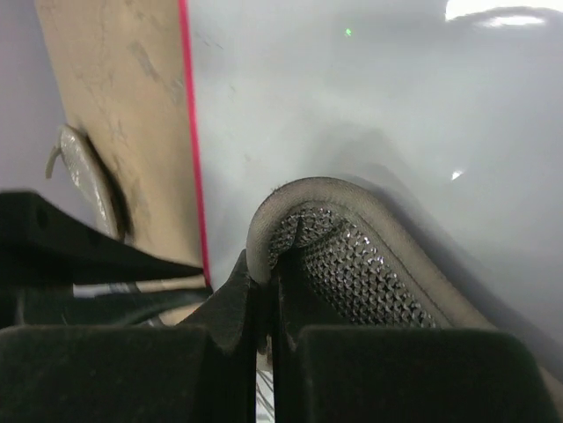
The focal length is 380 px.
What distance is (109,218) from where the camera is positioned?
344mm

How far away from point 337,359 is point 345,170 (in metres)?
0.09

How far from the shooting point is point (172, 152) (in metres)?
0.22

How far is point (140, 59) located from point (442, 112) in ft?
0.61

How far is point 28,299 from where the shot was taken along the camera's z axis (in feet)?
0.43

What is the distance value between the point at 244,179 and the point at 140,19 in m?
0.11

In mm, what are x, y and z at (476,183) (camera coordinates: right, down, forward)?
(42, -6, 84)

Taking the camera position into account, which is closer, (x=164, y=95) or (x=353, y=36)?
(x=353, y=36)

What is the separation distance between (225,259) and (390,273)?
11.6 cm

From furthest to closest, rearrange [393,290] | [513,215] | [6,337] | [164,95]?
1. [164,95]
2. [393,290]
3. [513,215]
4. [6,337]

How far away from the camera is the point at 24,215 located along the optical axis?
138 mm

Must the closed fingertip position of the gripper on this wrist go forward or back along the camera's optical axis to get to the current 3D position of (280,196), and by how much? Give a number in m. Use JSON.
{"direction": "back", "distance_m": 0.041}

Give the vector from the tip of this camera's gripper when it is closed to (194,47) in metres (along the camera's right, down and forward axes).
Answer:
(-0.030, -0.097, 0.012)

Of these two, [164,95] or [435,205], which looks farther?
[164,95]

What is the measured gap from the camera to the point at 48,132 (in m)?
0.47

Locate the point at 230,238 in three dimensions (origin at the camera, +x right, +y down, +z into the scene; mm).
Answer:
(-26, 13, 190)

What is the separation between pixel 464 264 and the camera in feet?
0.30

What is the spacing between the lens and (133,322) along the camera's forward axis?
0.18 metres

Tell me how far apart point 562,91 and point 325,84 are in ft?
0.19

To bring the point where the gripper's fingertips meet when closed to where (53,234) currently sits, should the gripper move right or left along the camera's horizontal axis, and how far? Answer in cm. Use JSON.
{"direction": "left", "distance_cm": 8.5}

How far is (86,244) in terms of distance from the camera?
0.17 meters

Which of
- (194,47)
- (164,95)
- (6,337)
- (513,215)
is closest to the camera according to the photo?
(6,337)

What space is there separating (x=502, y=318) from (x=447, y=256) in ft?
0.06

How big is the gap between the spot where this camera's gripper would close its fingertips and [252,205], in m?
0.04

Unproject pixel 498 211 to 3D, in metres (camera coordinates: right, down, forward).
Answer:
(0.046, 0.000, 0.082)

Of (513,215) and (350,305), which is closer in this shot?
(513,215)

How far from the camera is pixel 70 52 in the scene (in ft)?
1.09
